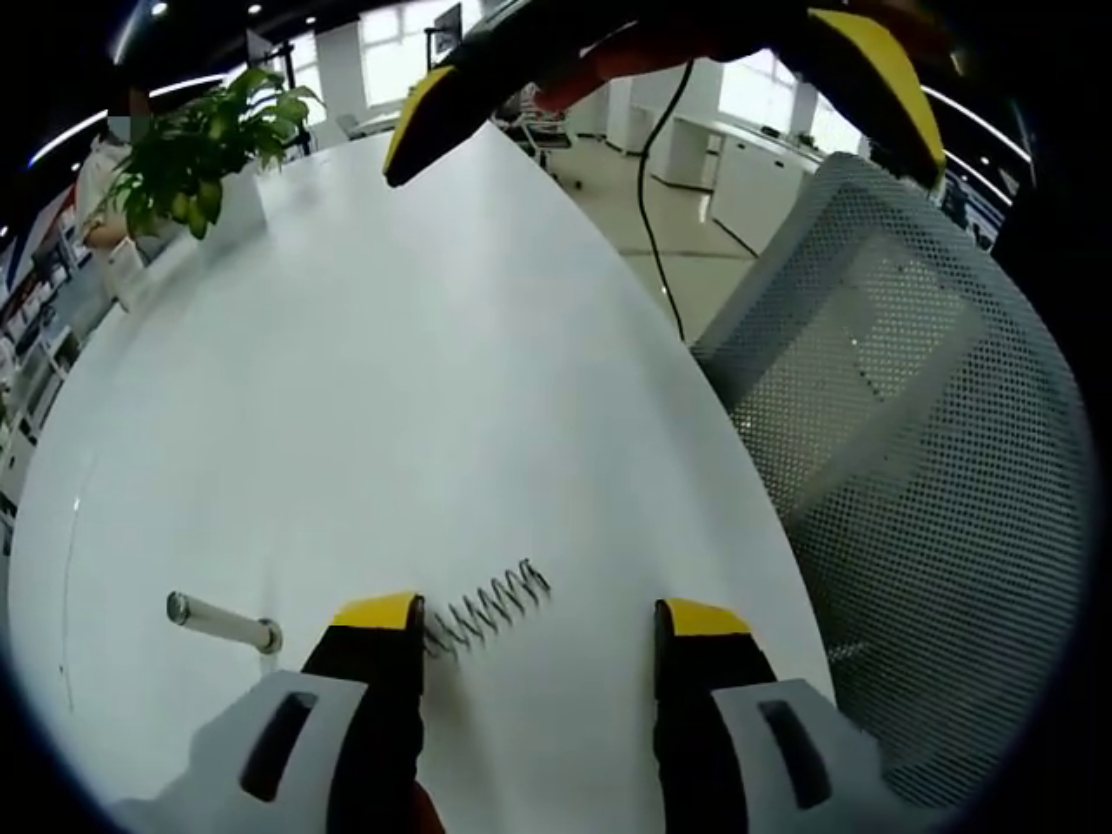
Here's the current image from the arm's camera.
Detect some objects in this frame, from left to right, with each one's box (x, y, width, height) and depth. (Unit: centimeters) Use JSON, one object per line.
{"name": "metal spring", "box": [424, 559, 127, 98], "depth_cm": 12.8}
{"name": "office chair", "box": [495, 85, 87, 104], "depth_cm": 189.5}
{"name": "white cabinet", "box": [648, 118, 70, 71], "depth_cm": 252.1}
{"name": "white cabinet", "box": [711, 136, 104, 119], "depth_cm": 165.7}

